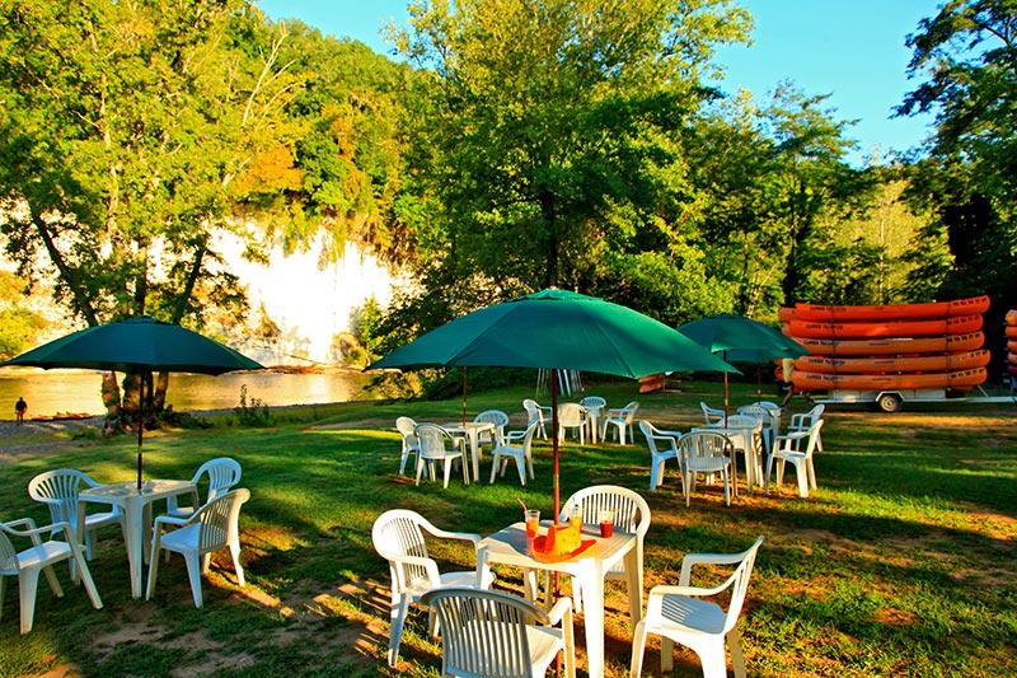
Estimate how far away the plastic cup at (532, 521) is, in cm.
355.5
